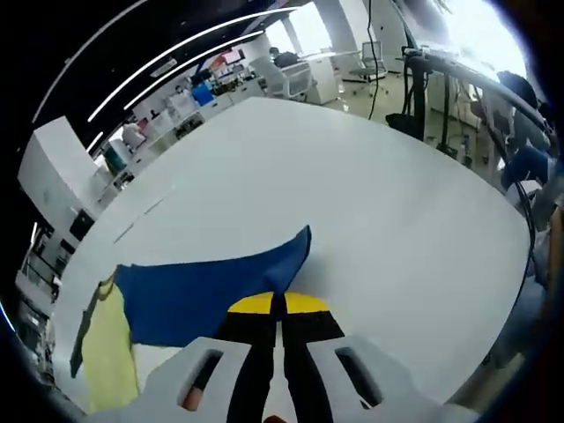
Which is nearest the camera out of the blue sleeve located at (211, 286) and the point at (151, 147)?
The blue sleeve located at (211, 286).
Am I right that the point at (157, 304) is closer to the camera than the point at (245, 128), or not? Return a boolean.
True
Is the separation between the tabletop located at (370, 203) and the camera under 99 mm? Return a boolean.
False
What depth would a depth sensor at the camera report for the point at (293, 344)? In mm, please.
63 mm.
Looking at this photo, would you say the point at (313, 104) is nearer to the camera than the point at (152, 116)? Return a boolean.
True
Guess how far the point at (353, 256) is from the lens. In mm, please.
158 mm.
